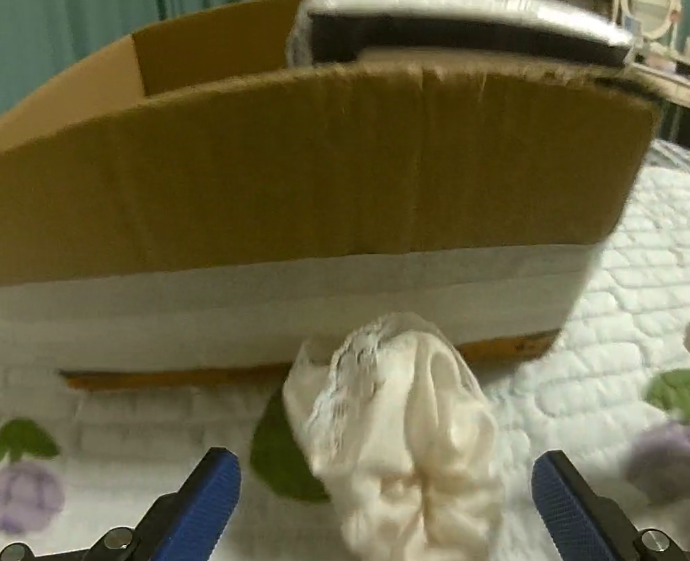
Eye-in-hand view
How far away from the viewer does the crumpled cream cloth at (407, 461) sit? Close to 8.6 cm.
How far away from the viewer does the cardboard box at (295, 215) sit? Close to 8.7 cm.
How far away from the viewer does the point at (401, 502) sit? Close to 9.3 cm.
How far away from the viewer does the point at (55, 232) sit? Close to 8.4 cm.
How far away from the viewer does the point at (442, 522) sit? Close to 9.2 cm.
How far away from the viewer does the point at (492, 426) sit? Close to 10.0 cm.
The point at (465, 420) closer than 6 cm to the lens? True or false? False.
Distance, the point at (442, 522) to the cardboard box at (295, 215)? The distance is about 8.5 cm.
